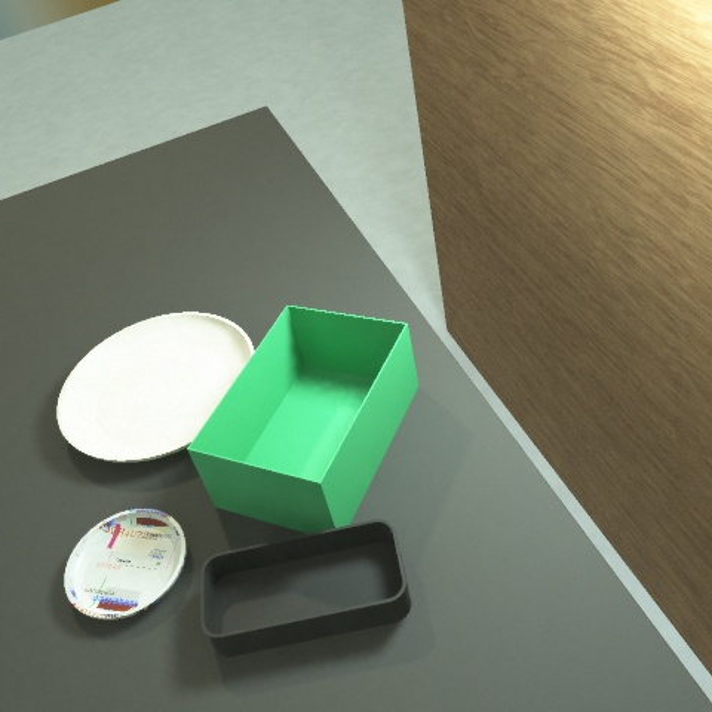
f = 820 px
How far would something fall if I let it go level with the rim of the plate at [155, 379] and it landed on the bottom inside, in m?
0.026
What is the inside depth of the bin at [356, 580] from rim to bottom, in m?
0.035
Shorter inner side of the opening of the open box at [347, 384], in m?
0.153
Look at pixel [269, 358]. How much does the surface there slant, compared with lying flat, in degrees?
90
